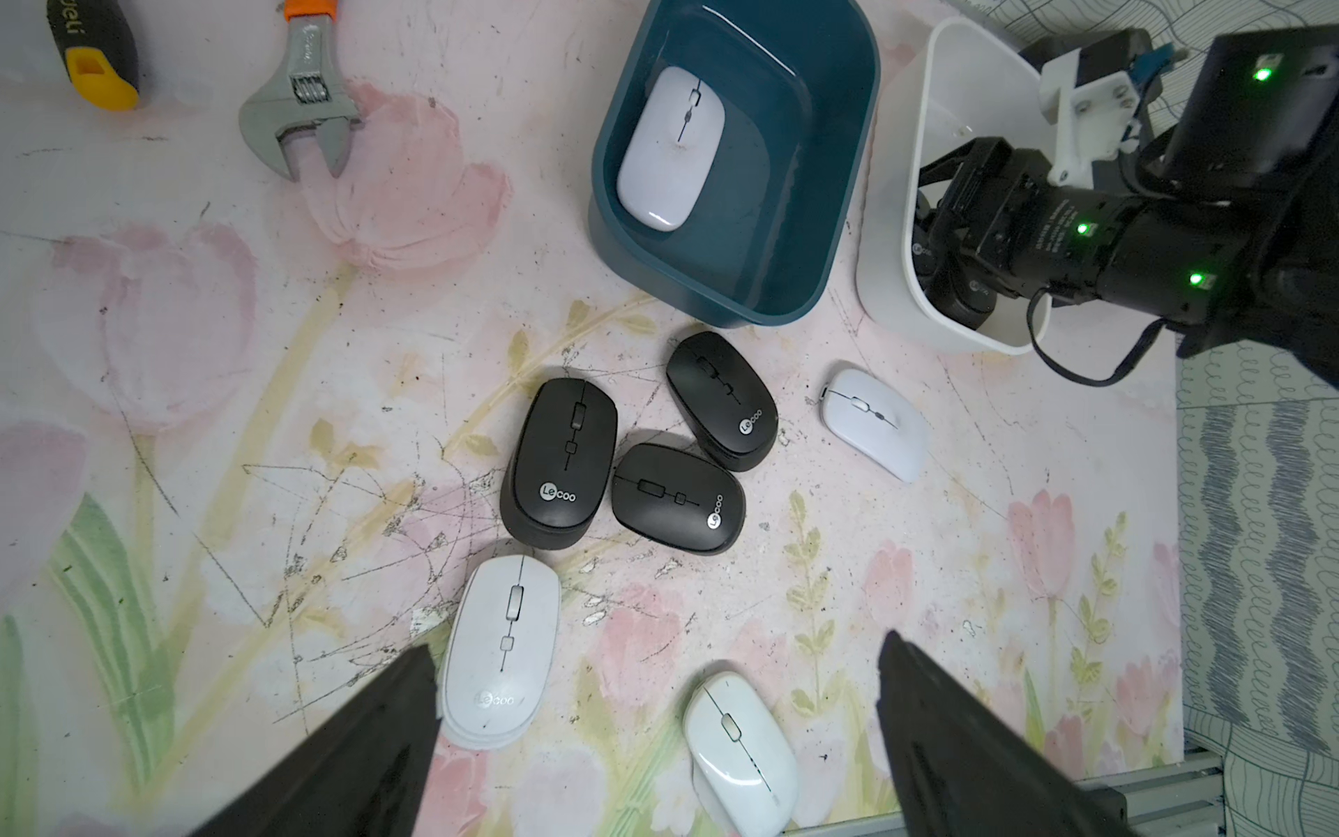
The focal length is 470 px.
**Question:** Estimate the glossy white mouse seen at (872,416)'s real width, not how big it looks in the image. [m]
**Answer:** About 0.056 metres

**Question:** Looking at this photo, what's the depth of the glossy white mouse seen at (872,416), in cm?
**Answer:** About 36.7 centimetres

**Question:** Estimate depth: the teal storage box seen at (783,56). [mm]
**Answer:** About 376 millimetres

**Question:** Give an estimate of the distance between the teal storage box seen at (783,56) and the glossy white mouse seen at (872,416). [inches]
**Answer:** About 10.9 inches

